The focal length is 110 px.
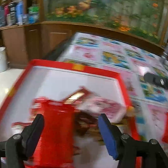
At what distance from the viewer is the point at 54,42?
1.39 meters

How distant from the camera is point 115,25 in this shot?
1250 millimetres

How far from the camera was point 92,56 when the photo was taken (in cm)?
43.6

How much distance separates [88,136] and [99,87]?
140mm

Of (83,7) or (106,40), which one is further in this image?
(83,7)

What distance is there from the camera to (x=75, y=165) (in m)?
0.13

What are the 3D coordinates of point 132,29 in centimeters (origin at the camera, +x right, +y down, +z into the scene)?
(71.8, -77.0, 125.7)

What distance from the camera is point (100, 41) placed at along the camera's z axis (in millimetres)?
608

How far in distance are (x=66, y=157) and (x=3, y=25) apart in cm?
182.8

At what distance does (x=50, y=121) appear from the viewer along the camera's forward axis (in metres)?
0.14

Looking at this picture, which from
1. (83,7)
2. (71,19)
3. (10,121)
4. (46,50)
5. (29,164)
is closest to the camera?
(29,164)

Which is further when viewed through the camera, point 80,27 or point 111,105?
point 80,27

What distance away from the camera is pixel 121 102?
255 millimetres

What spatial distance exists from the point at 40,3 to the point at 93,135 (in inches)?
61.11

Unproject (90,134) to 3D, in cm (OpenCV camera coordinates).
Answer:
(1.4, 8.7, 17.0)

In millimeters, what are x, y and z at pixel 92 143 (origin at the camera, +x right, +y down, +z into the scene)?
(18, 103, 165)

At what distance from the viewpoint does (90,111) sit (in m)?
0.17

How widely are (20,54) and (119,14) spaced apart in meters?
1.56

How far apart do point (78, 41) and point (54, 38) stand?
96.0 cm

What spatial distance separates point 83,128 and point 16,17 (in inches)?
70.63

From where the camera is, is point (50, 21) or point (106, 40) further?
point (50, 21)

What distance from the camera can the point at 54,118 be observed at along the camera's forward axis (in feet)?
0.46

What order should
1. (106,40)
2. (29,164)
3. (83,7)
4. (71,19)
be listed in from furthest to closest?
(71,19)
(83,7)
(106,40)
(29,164)
